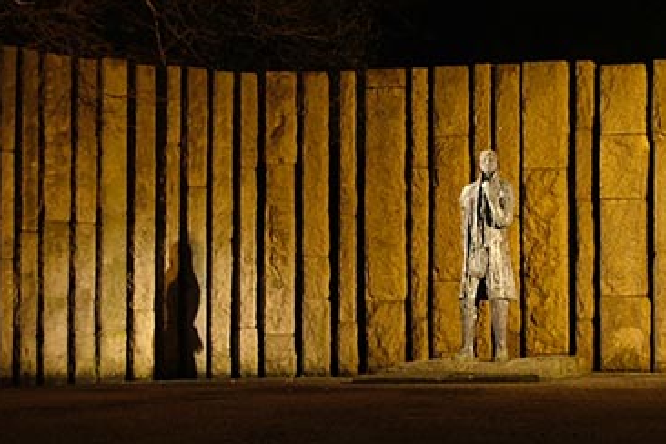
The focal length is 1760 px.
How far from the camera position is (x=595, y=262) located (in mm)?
17684

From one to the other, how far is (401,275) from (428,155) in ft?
4.18

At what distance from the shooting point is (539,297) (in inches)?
700

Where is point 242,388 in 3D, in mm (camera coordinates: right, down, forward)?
(-790, 1465, 15616)

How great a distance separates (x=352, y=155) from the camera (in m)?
18.3

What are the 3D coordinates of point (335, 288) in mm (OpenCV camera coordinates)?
(29, 693, 18451)

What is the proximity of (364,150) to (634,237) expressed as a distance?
2.96 meters

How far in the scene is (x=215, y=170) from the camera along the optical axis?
60.8 feet

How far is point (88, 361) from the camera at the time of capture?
58.3ft

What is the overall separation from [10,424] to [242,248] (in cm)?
696

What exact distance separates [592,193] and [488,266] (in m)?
1.92

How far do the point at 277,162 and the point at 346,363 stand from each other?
222 centimetres

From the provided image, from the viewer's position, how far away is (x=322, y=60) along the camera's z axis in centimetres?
2146

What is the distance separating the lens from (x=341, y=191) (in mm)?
18414

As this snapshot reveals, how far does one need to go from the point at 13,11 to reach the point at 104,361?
4444 millimetres

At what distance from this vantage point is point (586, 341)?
1764 centimetres

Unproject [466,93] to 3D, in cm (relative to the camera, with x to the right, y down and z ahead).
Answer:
(137, -132, 1807)

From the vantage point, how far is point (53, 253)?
57.7ft
